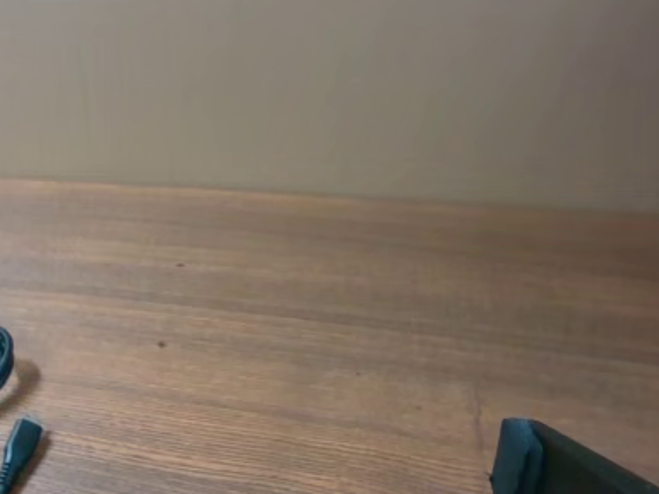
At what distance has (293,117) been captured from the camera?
0.590m

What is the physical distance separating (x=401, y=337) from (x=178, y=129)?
35.1cm

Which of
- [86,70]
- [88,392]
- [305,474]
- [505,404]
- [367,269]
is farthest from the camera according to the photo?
[86,70]

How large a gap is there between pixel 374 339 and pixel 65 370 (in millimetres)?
214

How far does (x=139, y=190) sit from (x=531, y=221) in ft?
1.370

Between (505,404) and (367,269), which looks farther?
(367,269)

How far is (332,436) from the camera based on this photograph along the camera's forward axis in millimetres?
323

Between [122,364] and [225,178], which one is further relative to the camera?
[225,178]

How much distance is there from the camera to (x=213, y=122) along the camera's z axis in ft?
1.953

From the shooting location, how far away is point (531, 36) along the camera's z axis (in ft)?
1.788

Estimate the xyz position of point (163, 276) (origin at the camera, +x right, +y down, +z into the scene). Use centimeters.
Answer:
(-14.2, 2.5, 46.0)

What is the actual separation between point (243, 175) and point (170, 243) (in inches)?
5.76

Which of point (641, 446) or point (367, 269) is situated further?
point (367, 269)

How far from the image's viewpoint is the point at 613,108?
1.882 ft

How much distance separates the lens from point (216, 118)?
1.950 ft

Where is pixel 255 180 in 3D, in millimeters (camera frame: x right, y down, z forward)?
(-85, -76, 626)

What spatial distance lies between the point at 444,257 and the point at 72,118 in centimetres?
43.2

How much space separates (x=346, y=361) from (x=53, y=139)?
45.5 cm

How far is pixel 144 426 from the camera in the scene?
1.036 ft

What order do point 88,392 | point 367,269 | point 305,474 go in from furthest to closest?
point 367,269
point 88,392
point 305,474

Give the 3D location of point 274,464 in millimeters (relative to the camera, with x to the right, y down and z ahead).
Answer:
(-30, 119, 302)

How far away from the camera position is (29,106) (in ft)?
1.949

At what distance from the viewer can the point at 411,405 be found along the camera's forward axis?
1.146ft
